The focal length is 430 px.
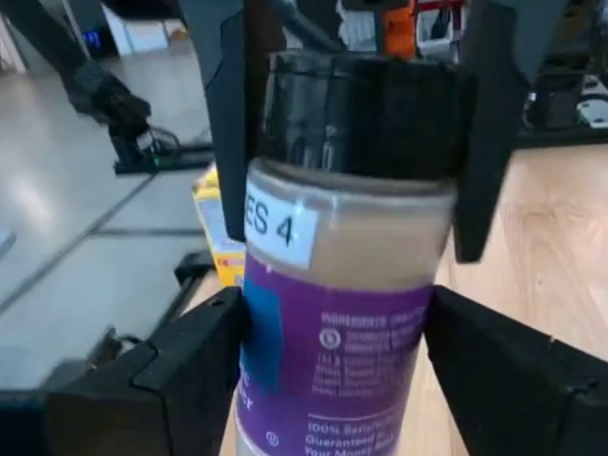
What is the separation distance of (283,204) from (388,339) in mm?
34

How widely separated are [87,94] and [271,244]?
24.61 inches

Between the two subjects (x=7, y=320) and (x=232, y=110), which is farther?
(x=7, y=320)

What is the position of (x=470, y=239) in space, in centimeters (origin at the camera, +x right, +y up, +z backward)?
(3.6, -0.2, -9.4)

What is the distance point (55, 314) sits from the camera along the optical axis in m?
1.661

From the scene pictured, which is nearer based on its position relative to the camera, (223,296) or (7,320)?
(223,296)

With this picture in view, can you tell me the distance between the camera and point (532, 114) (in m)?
0.539

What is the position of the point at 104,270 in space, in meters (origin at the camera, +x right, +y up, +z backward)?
(-0.889, -0.187, -1.878)

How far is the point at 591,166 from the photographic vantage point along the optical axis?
18.67 inches

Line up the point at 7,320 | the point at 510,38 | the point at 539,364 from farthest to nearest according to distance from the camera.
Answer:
the point at 7,320
the point at 510,38
the point at 539,364

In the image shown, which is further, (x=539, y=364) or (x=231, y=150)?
(x=231, y=150)

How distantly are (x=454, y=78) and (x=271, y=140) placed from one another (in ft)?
0.118

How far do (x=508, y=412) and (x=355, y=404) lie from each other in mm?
30

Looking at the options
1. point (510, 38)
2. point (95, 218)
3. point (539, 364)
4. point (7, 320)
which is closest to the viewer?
point (539, 364)

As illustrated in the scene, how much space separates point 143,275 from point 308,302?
186.1 cm

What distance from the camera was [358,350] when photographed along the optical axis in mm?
85

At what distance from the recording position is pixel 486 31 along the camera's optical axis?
86 millimetres

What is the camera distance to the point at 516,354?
0.228ft

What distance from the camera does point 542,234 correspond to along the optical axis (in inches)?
15.37

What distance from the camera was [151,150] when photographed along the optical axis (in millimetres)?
663

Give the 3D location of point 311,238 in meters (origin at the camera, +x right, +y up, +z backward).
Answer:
(0.001, -0.002, -0.079)

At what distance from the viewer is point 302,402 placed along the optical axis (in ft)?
0.295
